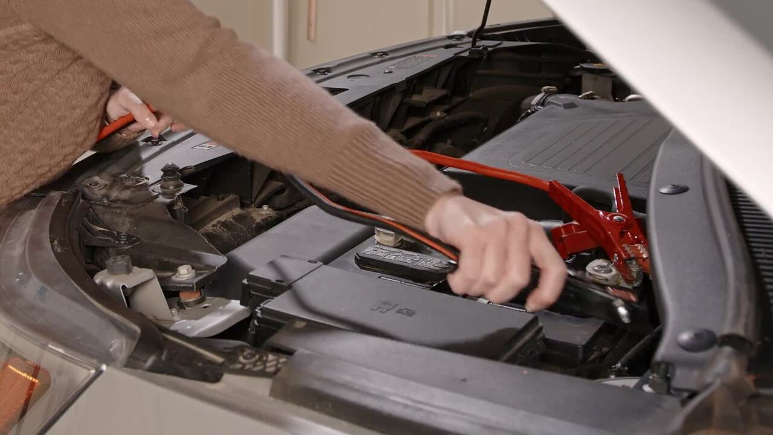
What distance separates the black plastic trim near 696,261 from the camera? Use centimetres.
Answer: 121.1
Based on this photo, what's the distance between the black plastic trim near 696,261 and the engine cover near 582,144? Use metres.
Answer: 0.677
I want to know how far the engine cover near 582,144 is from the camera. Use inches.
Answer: 73.5
